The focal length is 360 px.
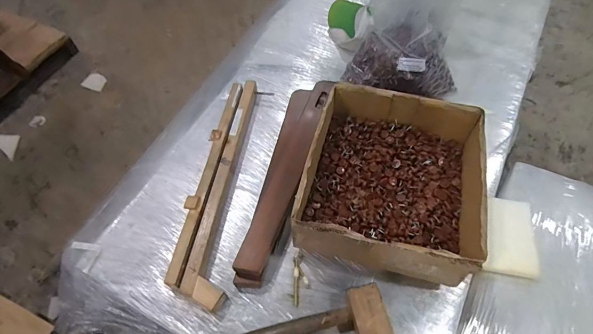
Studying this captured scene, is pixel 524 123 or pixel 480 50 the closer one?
pixel 480 50

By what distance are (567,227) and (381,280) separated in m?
0.36

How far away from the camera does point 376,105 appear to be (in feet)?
2.39

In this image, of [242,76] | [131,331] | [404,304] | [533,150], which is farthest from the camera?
[533,150]

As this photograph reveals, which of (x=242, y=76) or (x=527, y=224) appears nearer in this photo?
(x=527, y=224)

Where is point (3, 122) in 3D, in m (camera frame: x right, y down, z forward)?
(-1.430, -0.215, 1.780)

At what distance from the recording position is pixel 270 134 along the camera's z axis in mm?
820

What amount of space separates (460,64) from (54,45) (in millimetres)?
1882

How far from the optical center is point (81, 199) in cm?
157.4

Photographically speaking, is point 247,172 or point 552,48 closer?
point 247,172

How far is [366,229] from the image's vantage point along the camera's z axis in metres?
0.65

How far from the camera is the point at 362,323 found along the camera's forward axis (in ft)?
1.84

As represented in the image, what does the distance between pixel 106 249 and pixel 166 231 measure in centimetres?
11.0

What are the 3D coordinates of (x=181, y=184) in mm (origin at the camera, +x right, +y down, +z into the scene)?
(-234, 36, 741)

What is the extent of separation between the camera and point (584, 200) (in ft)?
2.31

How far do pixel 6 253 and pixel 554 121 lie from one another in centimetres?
235.0

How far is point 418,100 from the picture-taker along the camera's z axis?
697mm

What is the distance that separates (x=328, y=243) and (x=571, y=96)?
167.2 cm

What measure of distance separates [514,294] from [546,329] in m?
0.06

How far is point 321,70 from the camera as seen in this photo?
3.031 feet

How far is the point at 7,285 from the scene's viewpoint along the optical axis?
1.38 m

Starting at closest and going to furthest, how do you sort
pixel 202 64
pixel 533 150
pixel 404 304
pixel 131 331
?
1. pixel 404 304
2. pixel 131 331
3. pixel 533 150
4. pixel 202 64

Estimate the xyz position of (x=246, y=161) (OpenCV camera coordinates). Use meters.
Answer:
(-0.107, -0.011, 0.770)
